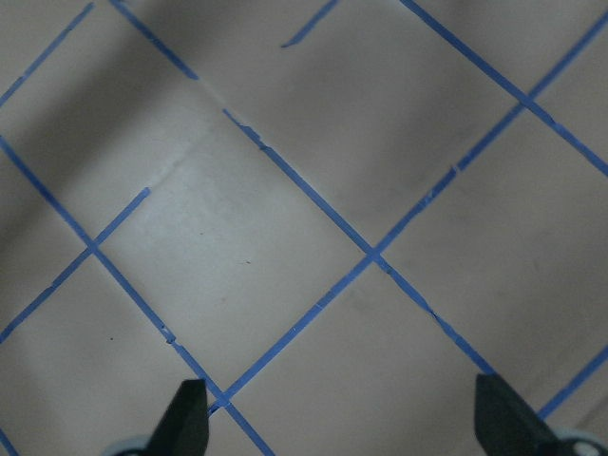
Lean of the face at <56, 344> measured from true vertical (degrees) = 90
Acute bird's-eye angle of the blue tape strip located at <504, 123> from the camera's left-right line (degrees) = 45
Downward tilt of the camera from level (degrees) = 80
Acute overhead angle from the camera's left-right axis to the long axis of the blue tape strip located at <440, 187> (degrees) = 45
